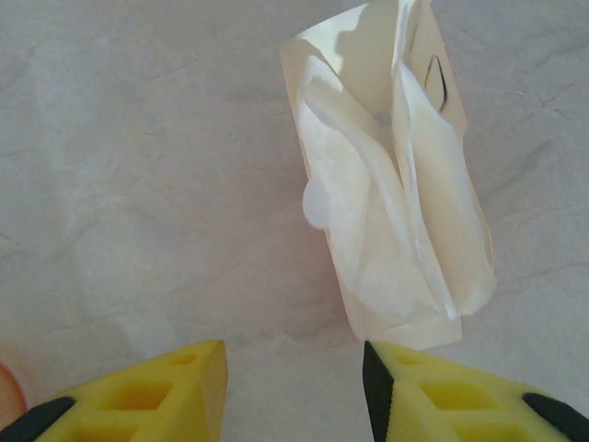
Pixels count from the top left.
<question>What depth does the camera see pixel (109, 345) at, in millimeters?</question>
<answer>around 225mm</answer>
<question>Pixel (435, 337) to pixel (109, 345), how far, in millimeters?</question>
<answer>around 195mm</answer>
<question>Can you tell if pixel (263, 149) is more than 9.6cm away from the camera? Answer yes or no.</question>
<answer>yes</answer>
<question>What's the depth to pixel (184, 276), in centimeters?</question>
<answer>around 22.4cm</answer>
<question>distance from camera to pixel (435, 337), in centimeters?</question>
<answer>around 19.6cm</answer>
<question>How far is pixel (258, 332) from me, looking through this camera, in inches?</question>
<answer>around 8.4in</answer>
